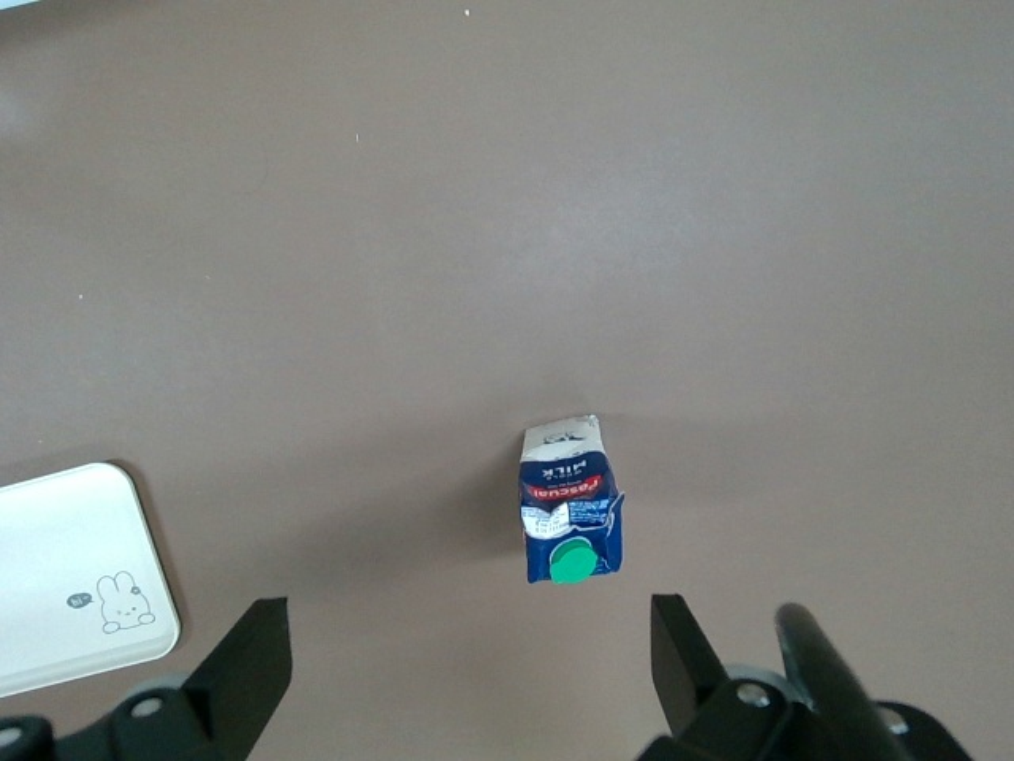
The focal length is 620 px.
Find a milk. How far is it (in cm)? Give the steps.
Position in the image: (571, 509)
Edges: (520, 506), (621, 493)
Apparent span = sqrt((621 - 520)^2 + (506 - 493)^2) = 102 px
Actual span: about 7.3 cm
Depth = focal length * actual span / apparent span = 620 * 7.3 / 102 = 44.4 cm
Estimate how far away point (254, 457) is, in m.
0.636
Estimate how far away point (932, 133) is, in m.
0.578
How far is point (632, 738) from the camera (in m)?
0.662
